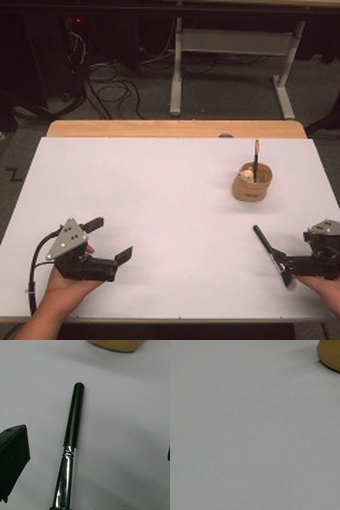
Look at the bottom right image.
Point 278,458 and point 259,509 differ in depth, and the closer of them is point 259,509.
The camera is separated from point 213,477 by 23.1 centimetres.
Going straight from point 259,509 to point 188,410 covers 12.8 centimetres.
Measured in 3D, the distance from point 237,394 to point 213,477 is 12.1 centimetres.
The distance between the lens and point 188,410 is 30.2 centimetres.
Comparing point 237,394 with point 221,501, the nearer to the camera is point 221,501.
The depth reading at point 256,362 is 40.6 centimetres.
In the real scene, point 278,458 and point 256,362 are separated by 18.0 centimetres, point to point.
